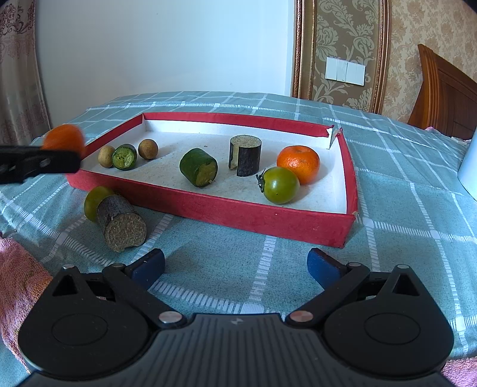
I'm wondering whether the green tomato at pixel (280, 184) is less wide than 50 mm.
yes
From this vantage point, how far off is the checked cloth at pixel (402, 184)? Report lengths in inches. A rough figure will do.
9 in
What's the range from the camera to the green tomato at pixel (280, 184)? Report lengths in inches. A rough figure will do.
7 in
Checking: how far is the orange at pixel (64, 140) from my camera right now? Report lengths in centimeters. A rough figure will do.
13 cm
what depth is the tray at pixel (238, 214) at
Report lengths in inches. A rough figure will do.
6 in
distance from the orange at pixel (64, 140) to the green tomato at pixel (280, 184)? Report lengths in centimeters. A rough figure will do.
19 cm
